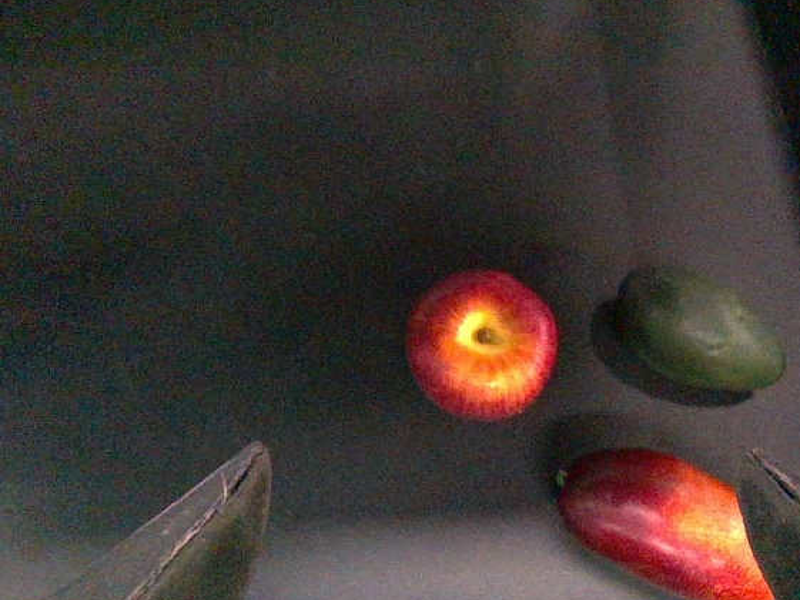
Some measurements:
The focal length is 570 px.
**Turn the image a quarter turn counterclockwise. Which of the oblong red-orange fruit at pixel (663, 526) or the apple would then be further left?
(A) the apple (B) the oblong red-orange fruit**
(A) the apple

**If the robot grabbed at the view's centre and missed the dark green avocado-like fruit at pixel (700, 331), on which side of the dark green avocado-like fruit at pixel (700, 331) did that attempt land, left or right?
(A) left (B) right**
(A) left

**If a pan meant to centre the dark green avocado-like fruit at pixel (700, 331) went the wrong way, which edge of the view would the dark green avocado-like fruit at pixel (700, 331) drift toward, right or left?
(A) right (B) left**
(A) right

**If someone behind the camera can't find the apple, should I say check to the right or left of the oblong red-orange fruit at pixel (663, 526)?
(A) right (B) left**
(B) left

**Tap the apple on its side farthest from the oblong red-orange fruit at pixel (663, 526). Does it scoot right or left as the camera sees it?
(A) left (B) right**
(B) right

